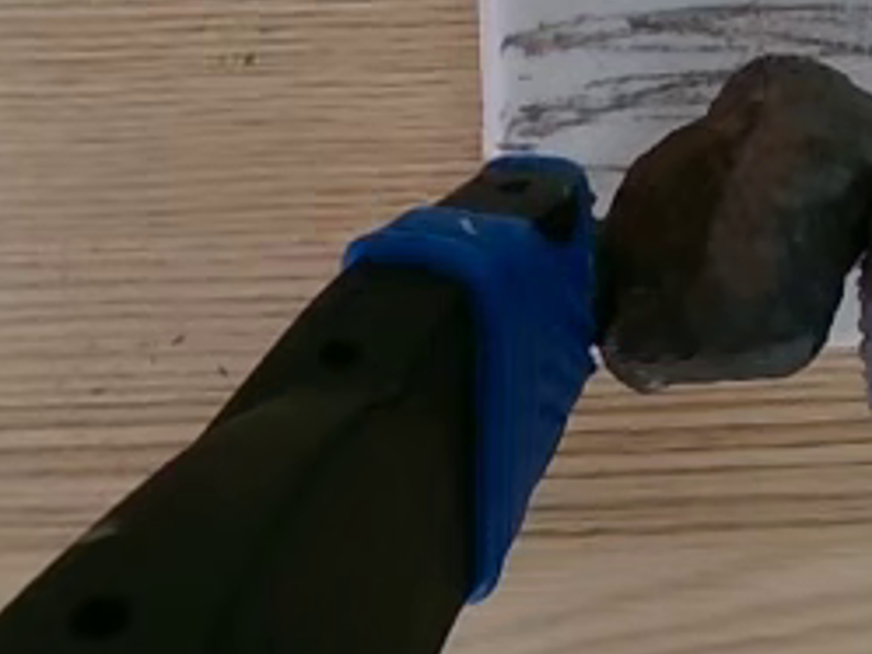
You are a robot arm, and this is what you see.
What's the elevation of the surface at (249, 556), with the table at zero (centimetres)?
6.5 cm
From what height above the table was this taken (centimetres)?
13.1 cm
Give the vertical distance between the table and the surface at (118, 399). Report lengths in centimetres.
0.0 cm
